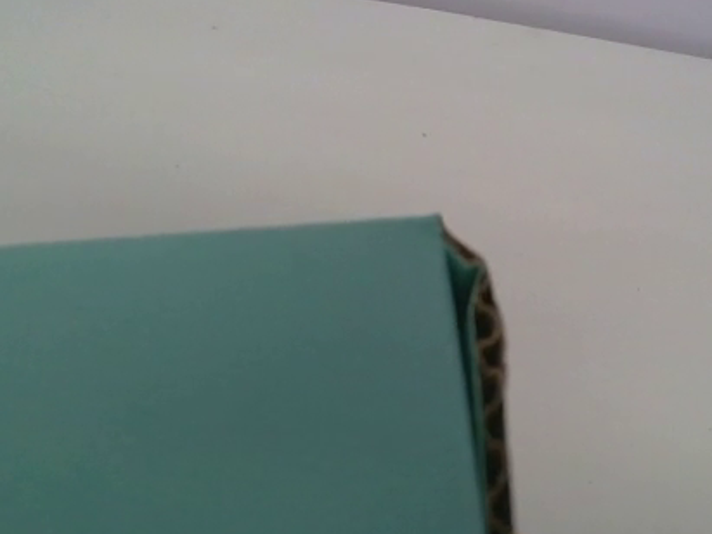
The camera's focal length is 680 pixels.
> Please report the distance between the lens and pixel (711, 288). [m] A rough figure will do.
About 0.29 m.
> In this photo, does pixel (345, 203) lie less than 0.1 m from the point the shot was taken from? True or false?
False.
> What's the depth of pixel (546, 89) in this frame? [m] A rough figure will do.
About 0.37 m.
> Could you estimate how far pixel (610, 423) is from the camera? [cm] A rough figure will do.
About 25 cm.
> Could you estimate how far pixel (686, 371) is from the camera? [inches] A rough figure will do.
About 10 in.
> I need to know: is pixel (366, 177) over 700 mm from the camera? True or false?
False.
